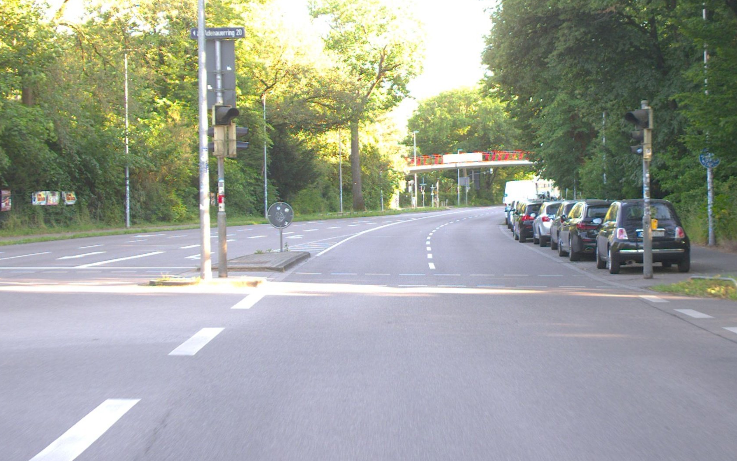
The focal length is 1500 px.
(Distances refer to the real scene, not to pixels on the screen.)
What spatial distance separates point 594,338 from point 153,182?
62.2m

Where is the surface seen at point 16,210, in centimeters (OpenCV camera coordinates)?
(-1424, -80, 6065)

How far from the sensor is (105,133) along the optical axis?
66.5 metres

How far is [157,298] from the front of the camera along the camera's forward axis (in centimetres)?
2153

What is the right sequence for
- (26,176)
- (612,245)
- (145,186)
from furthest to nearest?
1. (145,186)
2. (26,176)
3. (612,245)

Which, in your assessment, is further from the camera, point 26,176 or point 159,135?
point 159,135

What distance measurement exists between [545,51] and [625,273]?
85.7ft

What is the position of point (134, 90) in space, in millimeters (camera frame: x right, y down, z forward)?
(-10401, -6185, 66466)

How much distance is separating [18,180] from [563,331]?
43.9m

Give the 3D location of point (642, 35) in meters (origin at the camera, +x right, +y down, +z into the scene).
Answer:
(9.96, -7.05, 54.21)

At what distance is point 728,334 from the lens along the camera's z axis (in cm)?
1663

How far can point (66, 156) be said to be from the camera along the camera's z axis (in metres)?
65.5

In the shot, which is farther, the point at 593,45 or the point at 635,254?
the point at 593,45

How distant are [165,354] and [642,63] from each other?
135ft

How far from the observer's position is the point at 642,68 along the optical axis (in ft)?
174

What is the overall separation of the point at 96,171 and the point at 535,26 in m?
22.3

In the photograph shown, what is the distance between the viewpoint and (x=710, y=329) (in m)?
17.2

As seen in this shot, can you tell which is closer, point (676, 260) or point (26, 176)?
point (676, 260)

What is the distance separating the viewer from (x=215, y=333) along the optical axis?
1652 cm

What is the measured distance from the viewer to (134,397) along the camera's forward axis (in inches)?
450

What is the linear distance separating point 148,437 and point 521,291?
14.5 m

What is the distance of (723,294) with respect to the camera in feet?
74.7

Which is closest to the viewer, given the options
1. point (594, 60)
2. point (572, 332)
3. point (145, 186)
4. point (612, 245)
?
point (572, 332)
